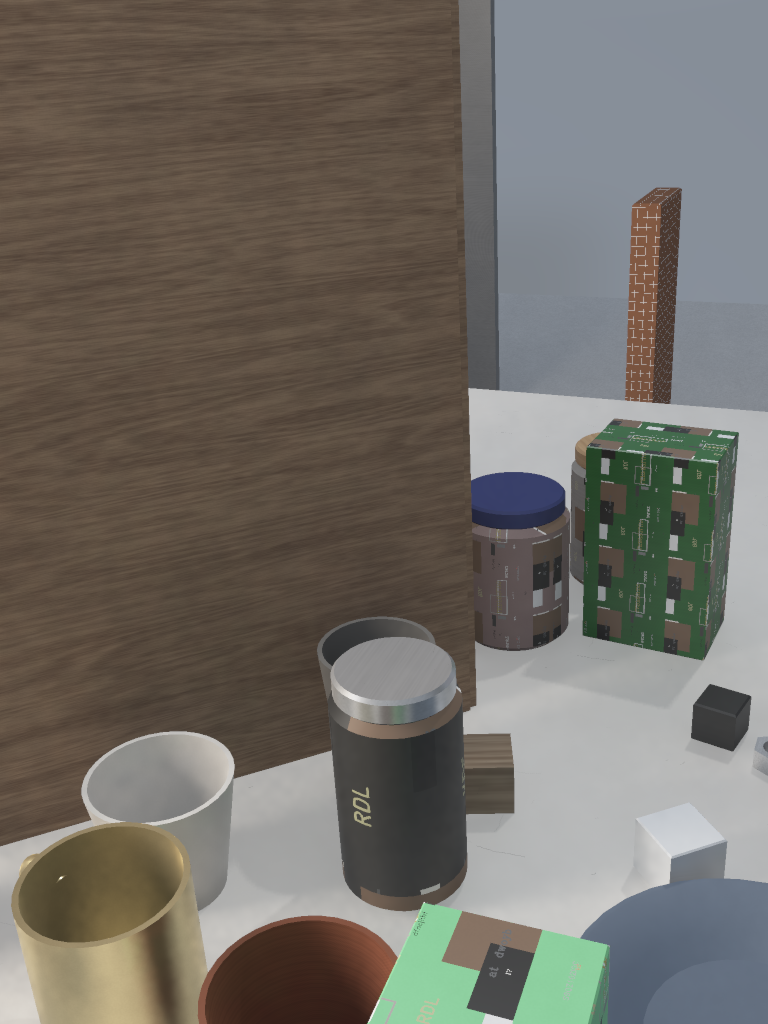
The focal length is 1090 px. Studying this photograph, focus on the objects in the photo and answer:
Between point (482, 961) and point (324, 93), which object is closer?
point (482, 961)

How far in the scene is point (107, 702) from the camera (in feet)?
2.21

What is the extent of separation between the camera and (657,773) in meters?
0.71

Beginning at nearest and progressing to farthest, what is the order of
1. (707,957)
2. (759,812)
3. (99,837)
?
(99,837)
(707,957)
(759,812)

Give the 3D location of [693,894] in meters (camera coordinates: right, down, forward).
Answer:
(0.166, 0.205, 0.586)

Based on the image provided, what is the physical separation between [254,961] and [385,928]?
13.2 cm

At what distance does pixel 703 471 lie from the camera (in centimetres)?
77.0

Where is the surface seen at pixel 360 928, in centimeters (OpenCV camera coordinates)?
(-1.0, 18.4, 48.4)

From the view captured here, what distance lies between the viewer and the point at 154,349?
1.986 ft

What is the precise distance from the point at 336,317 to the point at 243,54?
0.492 feet

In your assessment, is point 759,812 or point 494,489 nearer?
point 759,812

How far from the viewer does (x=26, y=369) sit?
58.3 centimetres

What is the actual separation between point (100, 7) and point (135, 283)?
135 millimetres

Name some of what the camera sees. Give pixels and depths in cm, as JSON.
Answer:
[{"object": "cup", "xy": [169, 791], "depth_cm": 65.7}, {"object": "cube", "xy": [489, 773], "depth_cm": 67.0}]

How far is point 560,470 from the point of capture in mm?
1189

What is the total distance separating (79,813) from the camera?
0.69 m

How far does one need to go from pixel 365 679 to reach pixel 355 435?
0.549 ft

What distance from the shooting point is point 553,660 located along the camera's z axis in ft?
2.76
